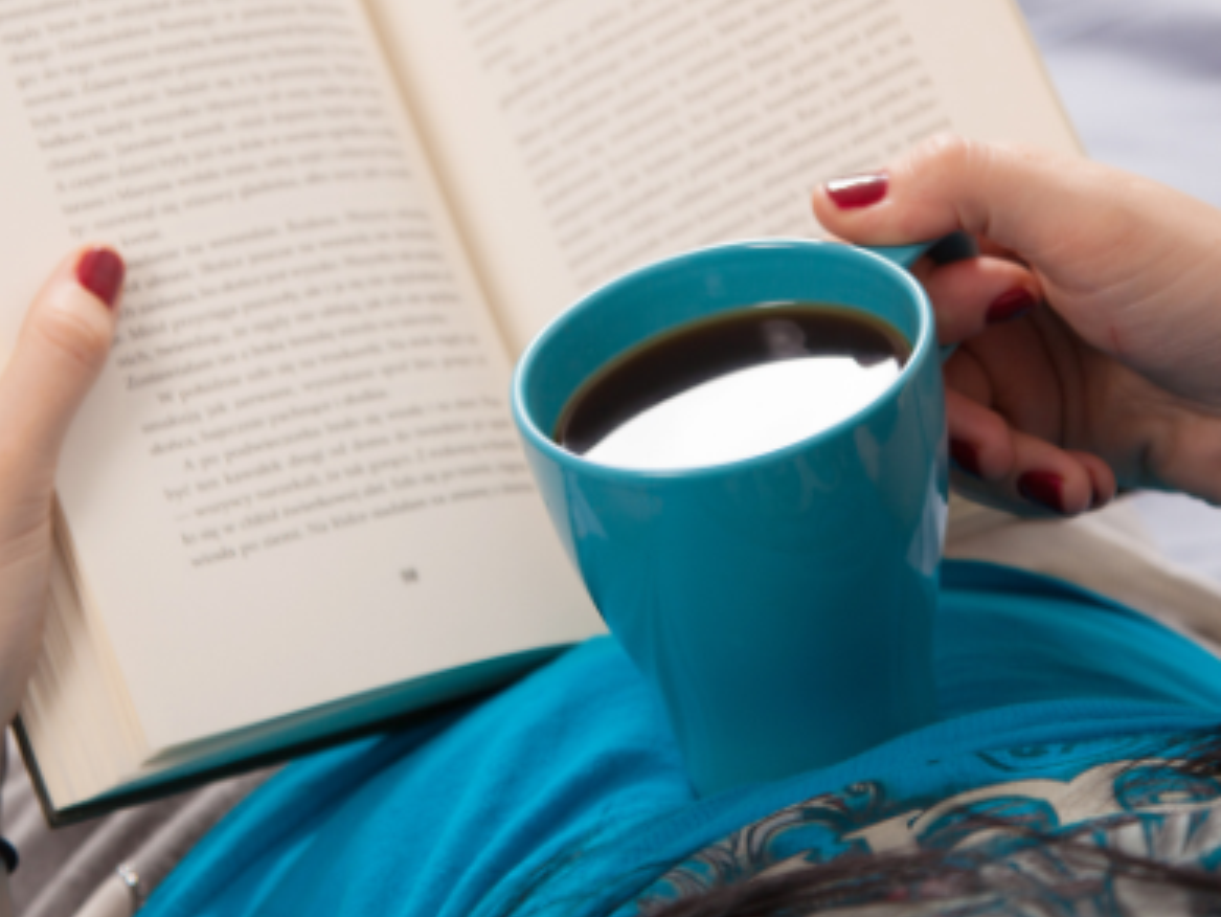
Euclidean the open book at <375, 158>–the book page at <246, 277>:
5.2 cm
Euclidean the teal mug at <770, 529>–pixel <73, 456>:
16.8 cm
Euclidean pixel <1131, 29>–pixel <930, 23>:
26.1 cm
